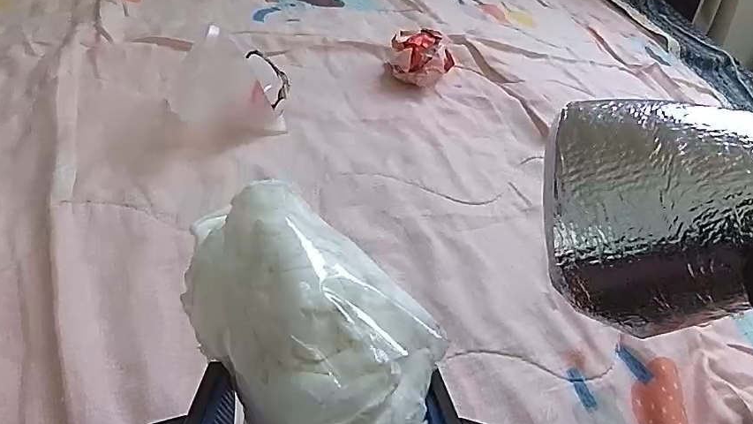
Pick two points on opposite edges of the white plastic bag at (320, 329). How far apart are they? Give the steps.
Actual size ~ 3.8 cm
Edges: (238, 389), (390, 279)
Apparent size = sqrt((390 - 238)**2 + (389 - 279)**2) = 188 px
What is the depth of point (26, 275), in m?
0.21
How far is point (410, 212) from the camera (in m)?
0.29
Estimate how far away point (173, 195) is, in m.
0.27
